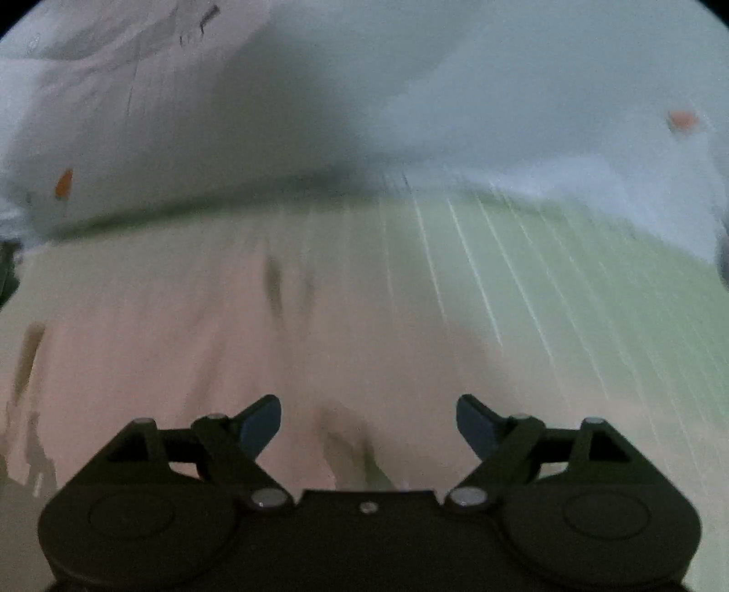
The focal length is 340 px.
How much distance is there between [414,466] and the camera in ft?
0.557

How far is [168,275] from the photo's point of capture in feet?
0.964

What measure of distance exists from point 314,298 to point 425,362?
100mm

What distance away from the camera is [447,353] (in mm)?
220

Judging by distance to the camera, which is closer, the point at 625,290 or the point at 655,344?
the point at 655,344

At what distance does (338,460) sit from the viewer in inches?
6.81

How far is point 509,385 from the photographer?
0.657 feet

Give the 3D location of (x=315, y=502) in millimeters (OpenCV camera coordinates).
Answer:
(-10, 34, 54)

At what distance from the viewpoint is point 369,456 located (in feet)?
0.573

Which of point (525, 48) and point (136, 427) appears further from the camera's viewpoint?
point (525, 48)

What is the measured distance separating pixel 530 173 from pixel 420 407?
1.004 ft

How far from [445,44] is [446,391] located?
30.6 cm

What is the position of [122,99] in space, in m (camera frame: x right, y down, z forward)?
(-0.272, -0.237, 0.232)

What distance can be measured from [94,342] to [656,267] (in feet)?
1.945

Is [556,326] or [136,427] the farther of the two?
[556,326]

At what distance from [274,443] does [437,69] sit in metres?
0.343

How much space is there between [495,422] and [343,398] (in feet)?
0.383

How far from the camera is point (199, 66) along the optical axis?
22.8cm

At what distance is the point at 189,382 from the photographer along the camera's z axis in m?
0.205

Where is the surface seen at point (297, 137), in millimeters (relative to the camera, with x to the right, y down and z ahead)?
(-77, -186, 308)

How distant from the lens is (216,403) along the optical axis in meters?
0.193

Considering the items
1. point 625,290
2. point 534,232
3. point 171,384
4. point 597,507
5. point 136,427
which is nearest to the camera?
point 597,507

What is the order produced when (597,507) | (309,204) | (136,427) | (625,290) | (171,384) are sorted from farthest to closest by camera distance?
(309,204) > (625,290) > (171,384) > (136,427) > (597,507)
